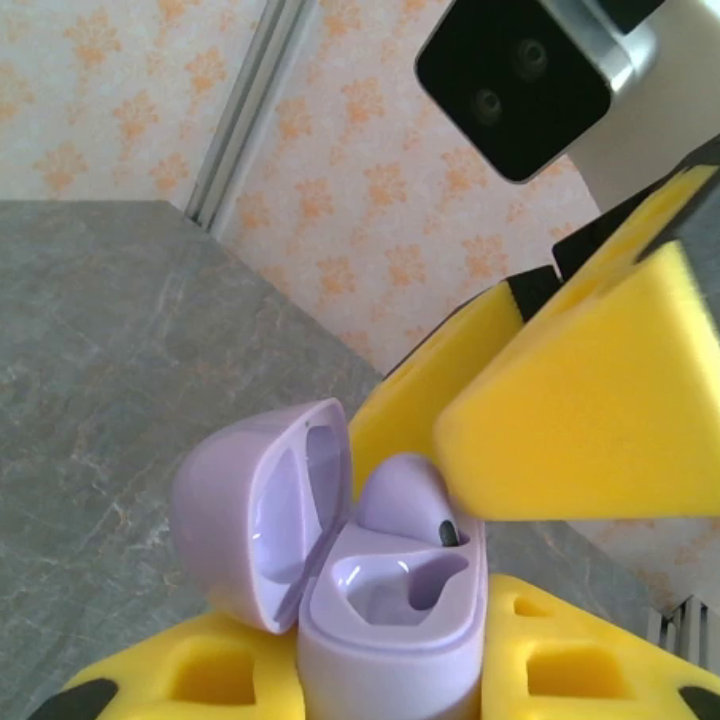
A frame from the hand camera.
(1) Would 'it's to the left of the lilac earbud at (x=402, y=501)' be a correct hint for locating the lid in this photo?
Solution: yes
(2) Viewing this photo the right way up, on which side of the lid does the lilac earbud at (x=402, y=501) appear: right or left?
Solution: right
